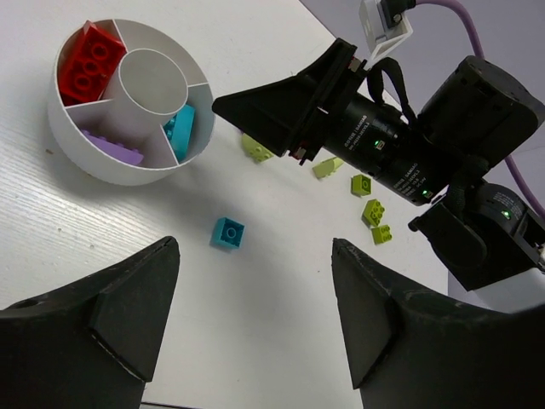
If the image is revealed gradually from the bottom up, which of the red lego at pixel <97, 53> or the purple lego at pixel <131, 157> appears last? the red lego
Suppose a haze effect is added that grows stronger toward the bottom of the picture; which of the red lego at pixel <97, 53> or the purple lego at pixel <131, 157> looks hazier? the purple lego
If the image were rotated a full 360 degrees, which side would the red lego at pixel <97, 53> be on, right or left? left
Would the red lego at pixel <97, 53> lead if the small teal lego at pixel <227, 233> and the red lego at pixel <97, 53> got reeled in toward the camera together? yes
From the camera's view, is it untrue that the red lego at pixel <97, 53> is not to the left of the small teal lego at pixel <227, 233>? yes
From the camera's view, which way should the purple lego at pixel <131, 157> be slid if it is meant to get closer to the small teal lego at pixel <227, 233> sideways: right or left? right
